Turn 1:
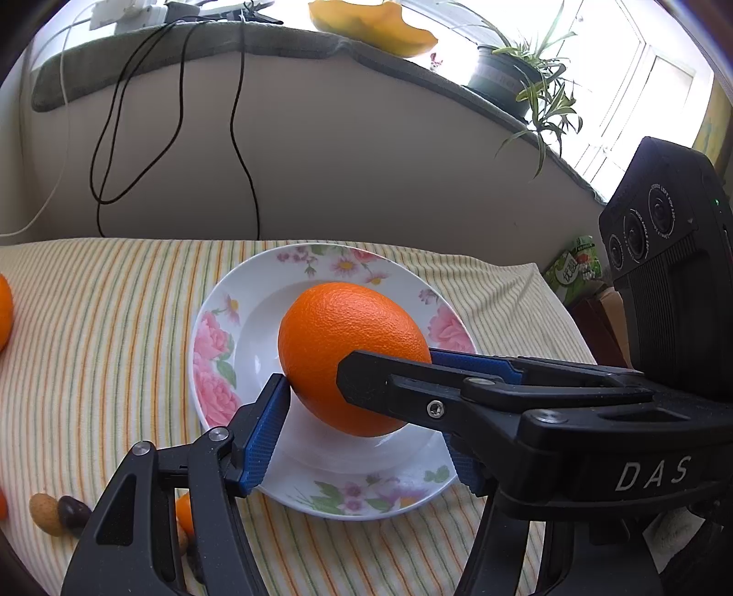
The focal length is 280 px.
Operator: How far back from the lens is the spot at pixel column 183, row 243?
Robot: 19.9 centimetres.
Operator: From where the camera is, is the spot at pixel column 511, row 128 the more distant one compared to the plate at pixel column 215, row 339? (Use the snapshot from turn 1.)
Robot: Yes.
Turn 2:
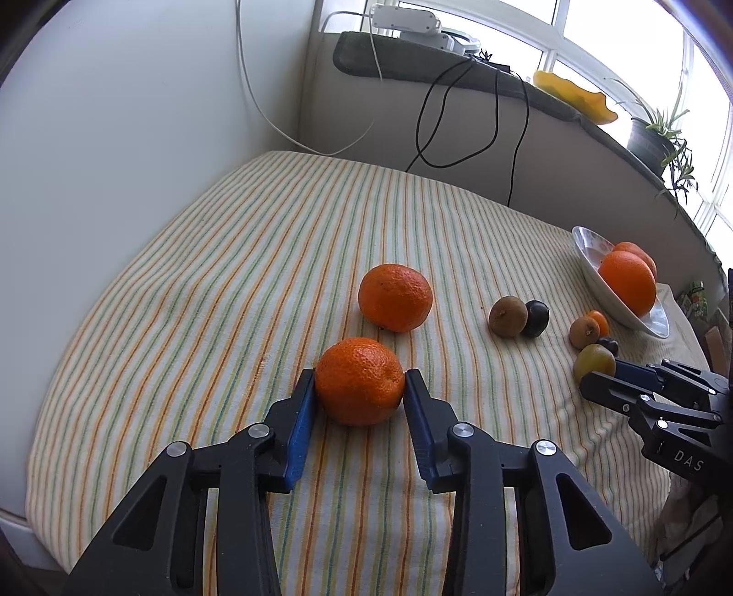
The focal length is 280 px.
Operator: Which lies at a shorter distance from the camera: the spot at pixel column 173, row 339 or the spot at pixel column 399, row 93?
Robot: The spot at pixel column 173, row 339.
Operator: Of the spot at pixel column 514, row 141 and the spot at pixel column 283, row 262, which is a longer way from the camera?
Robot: The spot at pixel column 514, row 141.
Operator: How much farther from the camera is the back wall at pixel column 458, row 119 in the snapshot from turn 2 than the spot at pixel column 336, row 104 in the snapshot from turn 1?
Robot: 9.2 centimetres.
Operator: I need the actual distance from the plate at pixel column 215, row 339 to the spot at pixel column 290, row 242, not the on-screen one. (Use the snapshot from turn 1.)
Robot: 13.0 centimetres.
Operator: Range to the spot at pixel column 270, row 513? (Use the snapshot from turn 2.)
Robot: 8.0 centimetres.
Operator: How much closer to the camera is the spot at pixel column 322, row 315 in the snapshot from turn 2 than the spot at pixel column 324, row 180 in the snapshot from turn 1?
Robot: 20.4 centimetres.
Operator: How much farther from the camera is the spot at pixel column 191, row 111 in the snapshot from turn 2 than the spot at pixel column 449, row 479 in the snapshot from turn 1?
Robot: 4.6 centimetres.
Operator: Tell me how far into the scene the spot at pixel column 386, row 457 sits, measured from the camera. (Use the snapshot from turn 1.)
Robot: 13.6 centimetres.
